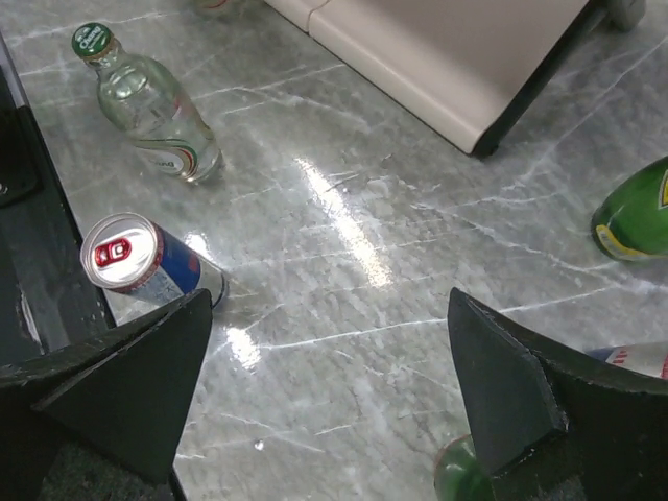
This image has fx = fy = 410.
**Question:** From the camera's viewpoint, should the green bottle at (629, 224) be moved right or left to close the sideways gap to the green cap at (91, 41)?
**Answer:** Left.

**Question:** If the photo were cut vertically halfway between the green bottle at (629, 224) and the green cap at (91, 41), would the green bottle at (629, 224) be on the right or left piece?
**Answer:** Right.

